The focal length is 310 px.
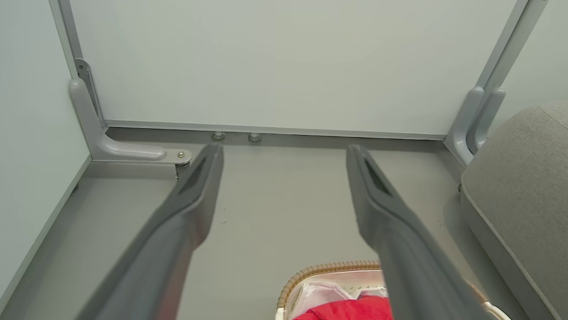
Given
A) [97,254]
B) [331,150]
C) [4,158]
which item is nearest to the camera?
[4,158]

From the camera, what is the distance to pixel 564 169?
1.586ft

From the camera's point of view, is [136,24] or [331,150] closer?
[136,24]

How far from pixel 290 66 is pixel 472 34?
46.2cm

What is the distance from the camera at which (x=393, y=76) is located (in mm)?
806

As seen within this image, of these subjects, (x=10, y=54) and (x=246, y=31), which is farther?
(x=246, y=31)

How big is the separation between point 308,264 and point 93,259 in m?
0.44

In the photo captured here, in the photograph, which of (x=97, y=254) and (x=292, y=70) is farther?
(x=292, y=70)

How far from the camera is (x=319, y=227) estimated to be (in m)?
0.72

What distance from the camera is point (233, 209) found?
29.08 inches

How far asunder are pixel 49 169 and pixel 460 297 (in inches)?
26.22

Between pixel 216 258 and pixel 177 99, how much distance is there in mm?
422

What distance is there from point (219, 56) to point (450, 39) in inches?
22.76

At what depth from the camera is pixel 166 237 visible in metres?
0.07

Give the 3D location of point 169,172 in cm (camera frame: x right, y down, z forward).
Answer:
(-30.1, 3.2, 79.1)

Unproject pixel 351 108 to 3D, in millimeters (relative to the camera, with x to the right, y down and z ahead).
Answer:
(189, -145, 856)

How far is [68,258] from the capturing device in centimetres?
58.7

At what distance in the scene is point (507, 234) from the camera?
57.2cm

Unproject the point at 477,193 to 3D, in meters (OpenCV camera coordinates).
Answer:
(0.415, 0.071, 0.652)

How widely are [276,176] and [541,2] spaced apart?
790mm

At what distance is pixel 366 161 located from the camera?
0.346 feet

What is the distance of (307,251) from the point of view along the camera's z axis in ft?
2.20

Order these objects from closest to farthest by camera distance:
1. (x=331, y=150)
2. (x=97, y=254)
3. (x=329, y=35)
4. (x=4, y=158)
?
(x=4, y=158) → (x=97, y=254) → (x=329, y=35) → (x=331, y=150)
